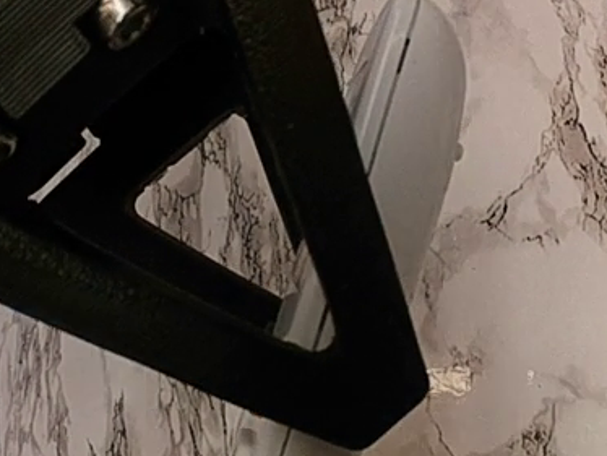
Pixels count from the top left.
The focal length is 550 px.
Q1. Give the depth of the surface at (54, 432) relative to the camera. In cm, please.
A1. 39.0

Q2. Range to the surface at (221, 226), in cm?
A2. 31.5

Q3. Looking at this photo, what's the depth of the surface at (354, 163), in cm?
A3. 6.8

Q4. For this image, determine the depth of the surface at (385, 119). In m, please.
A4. 0.083

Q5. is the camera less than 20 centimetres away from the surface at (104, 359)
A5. No

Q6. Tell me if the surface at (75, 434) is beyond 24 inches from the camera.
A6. No

